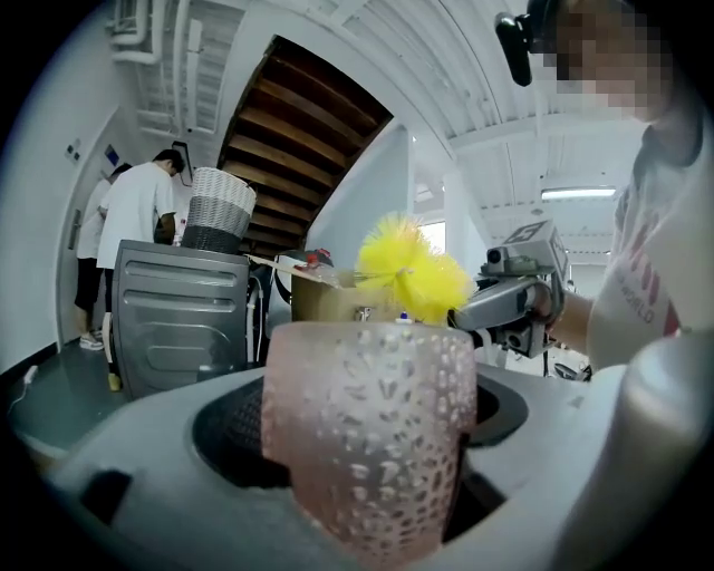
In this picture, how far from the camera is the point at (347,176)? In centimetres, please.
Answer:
174.7 centimetres
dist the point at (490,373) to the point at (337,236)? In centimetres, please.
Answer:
190.9 centimetres
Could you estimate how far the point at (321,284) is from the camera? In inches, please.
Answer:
24.5 inches
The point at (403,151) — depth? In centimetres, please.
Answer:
130.5 centimetres
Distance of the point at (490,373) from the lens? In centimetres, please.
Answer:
6.7 centimetres
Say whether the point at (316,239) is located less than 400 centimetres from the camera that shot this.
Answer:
yep
